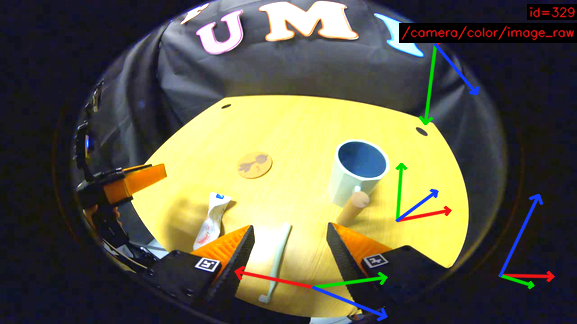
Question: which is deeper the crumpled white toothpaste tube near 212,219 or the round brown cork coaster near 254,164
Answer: round brown cork coaster

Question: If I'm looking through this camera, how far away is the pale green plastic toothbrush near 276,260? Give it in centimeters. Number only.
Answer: 16.7

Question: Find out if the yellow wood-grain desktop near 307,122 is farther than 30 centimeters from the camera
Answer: yes

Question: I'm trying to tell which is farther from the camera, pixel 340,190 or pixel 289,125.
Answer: pixel 289,125

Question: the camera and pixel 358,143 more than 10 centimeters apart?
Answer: yes

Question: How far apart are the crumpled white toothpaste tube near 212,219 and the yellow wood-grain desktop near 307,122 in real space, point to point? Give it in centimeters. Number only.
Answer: 37.8

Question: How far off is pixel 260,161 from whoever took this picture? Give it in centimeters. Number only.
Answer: 31.7

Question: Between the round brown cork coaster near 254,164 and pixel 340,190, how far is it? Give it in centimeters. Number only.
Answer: 19.5

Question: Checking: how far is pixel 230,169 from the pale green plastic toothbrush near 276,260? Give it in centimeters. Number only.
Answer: 23.6

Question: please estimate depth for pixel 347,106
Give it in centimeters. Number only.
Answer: 47.9

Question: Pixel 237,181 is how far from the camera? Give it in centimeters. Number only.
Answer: 28.8

